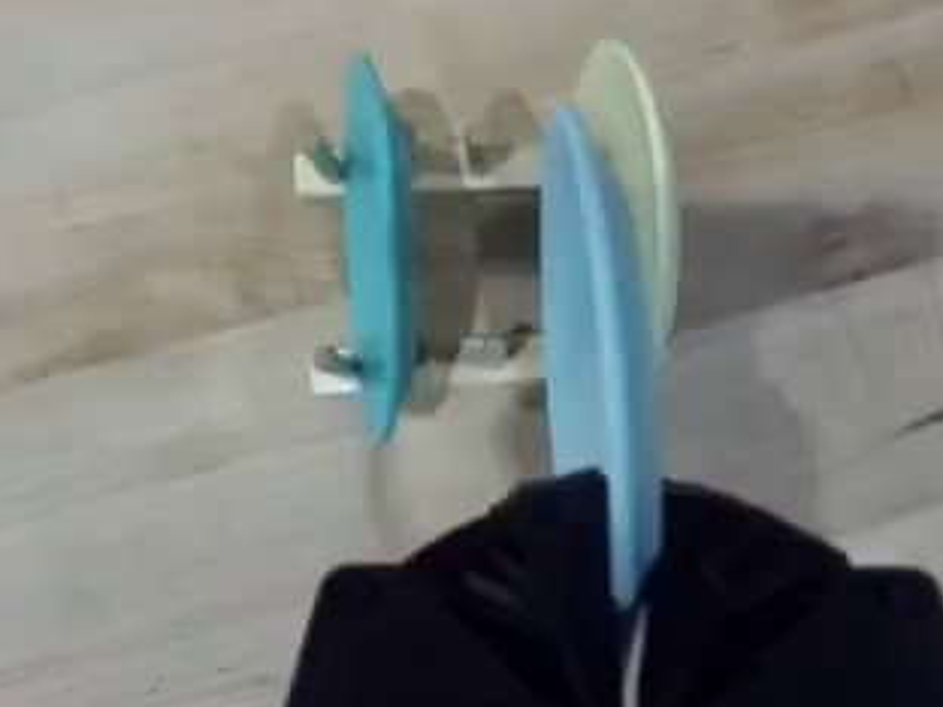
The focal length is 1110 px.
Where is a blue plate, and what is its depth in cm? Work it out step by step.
Position in the image: (379, 194)
Opposite edges: (372, 64), (386, 438)
Size in pixels = sqrt((386 - 372)^2 + (438 - 64)^2) = 374 px
Physical size: about 10.3 cm
Depth = focal length * physical size / size in pixels = 1110 * 10.3 / 374 = 30.6 cm
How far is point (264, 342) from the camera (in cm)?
39.4
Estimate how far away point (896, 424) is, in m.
0.422
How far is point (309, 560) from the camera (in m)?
0.397
